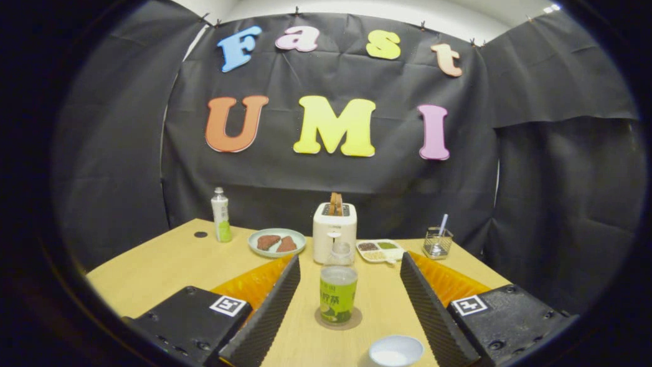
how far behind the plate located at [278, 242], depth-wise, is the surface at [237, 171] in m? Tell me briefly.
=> The surface at [237, 171] is 0.149 metres farther back.
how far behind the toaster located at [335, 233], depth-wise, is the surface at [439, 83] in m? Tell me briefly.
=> The surface at [439, 83] is 0.265 metres farther back.
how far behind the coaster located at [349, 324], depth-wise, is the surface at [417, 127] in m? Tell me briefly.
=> The surface at [417, 127] is 0.501 metres farther back.
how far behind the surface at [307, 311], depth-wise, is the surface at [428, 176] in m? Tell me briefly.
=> The surface at [428, 176] is 0.474 metres farther back.
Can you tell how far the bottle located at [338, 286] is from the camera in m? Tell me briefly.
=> 0.266 metres.
